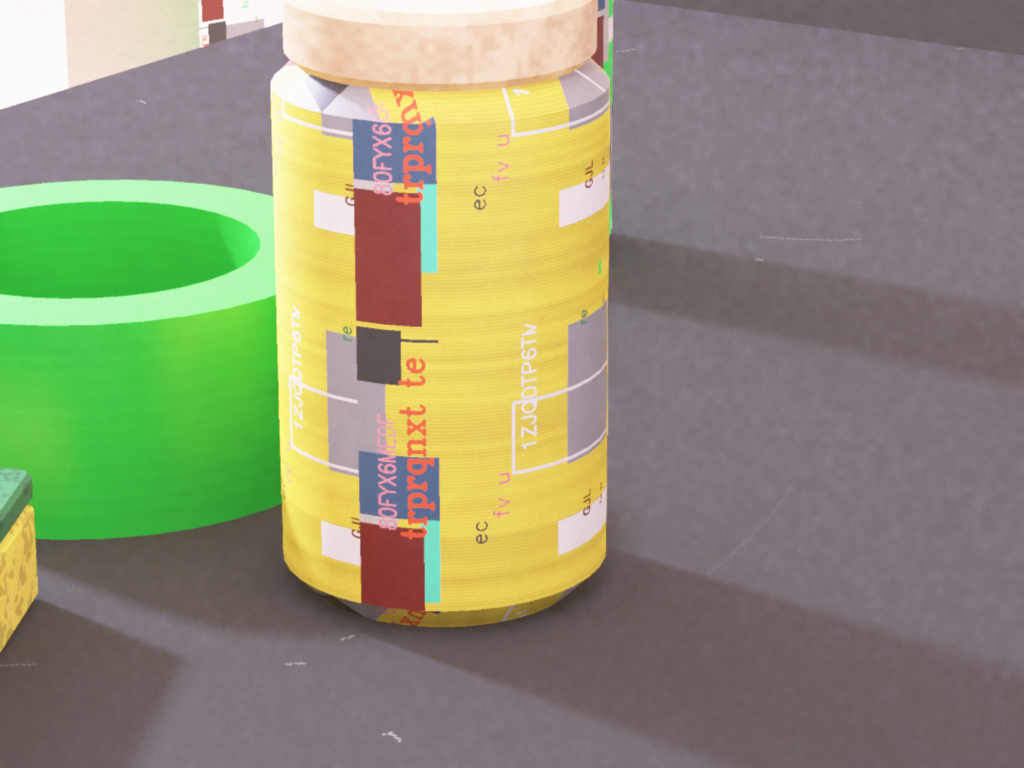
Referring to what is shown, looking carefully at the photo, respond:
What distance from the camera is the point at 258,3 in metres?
4.27

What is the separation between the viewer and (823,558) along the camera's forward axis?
2.236 ft

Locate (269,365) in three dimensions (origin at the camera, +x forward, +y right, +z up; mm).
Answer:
(699, -52, 4)

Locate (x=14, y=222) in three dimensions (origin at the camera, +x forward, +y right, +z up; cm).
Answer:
(76.0, -11.6, 3.8)

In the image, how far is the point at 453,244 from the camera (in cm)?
61.5

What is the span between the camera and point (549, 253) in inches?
24.55

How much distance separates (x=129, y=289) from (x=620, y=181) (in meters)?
0.23

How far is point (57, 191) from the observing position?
2.536 ft

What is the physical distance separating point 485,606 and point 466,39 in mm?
114

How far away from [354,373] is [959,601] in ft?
0.44

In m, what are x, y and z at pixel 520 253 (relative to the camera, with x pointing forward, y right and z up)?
(0.620, 0.002, 0.025)

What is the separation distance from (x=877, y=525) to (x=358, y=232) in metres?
0.15

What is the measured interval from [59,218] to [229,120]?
26.7cm

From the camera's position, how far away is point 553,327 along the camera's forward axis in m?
0.63

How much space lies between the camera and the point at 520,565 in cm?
64.1

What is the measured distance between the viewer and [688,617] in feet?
2.14

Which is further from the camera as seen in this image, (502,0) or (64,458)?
(64,458)

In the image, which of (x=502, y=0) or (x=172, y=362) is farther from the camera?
(x=172, y=362)

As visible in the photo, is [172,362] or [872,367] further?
[872,367]

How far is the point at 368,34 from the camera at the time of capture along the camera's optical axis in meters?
0.61

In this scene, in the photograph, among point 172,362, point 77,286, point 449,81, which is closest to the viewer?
point 449,81

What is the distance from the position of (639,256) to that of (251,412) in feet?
0.70

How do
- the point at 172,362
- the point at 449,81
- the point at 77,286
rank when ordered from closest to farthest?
the point at 449,81 → the point at 172,362 → the point at 77,286
